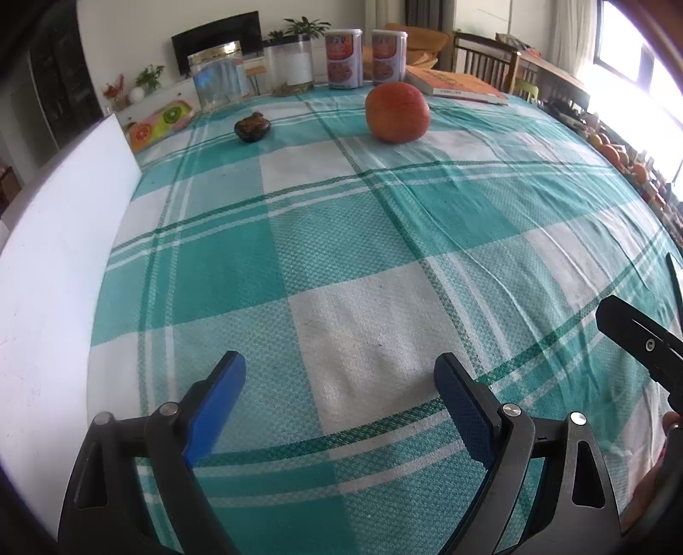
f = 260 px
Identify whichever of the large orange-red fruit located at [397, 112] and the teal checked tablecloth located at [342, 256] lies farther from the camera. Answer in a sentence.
In terms of distance to the camera, between the large orange-red fruit located at [397, 112] and the teal checked tablecloth located at [342, 256] the larger belongs to the large orange-red fruit.
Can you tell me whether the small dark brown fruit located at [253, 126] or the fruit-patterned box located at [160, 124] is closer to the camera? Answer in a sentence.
In this photo, of the small dark brown fruit located at [253, 126] and the fruit-patterned box located at [160, 124], the one closer to the camera is the small dark brown fruit.
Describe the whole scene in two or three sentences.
A black two-fingered gripper with blue pads reaches over a table in a bright room. A round orange-red fruit and a small dark brown object lie on the table, with jars, two canisters and an orange book further back. Chairs, a screen, plants and a window can be seen in the background.
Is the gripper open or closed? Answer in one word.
Open
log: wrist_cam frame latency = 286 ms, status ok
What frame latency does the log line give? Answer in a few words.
286 ms
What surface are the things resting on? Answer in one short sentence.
They are on a table covered with a teal and white checked cloth.
